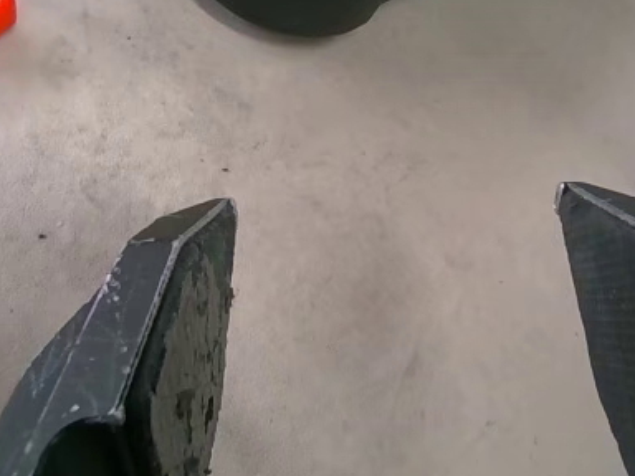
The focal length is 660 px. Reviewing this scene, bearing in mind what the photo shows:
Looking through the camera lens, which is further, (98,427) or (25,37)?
(25,37)

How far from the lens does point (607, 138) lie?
17.3 cm

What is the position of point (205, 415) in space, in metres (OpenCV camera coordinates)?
(-0.015, 0.023, 0.088)

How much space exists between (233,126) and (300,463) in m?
0.067

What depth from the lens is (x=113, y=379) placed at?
61mm

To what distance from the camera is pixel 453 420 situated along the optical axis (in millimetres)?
124

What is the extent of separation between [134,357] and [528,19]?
0.533 feet

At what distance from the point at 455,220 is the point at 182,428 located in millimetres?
88

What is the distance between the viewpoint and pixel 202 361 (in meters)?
0.086

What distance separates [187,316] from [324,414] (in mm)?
49

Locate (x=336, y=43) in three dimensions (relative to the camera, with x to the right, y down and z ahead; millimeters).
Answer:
(5, -47, 154)

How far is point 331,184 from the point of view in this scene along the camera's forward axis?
137mm

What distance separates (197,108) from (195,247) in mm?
58

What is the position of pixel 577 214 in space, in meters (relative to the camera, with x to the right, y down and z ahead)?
(0.040, -0.004, 0.100)

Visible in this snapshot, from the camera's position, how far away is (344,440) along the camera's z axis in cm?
11.6

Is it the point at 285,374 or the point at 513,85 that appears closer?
the point at 285,374

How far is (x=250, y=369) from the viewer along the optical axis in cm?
11.6

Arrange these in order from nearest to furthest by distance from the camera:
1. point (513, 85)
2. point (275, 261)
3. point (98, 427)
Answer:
point (98, 427), point (275, 261), point (513, 85)

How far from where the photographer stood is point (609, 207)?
0.277 ft

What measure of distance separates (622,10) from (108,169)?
6.74 inches

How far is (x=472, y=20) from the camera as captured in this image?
0.175 metres

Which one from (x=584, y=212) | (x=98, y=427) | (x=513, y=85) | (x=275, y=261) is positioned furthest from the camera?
(x=513, y=85)
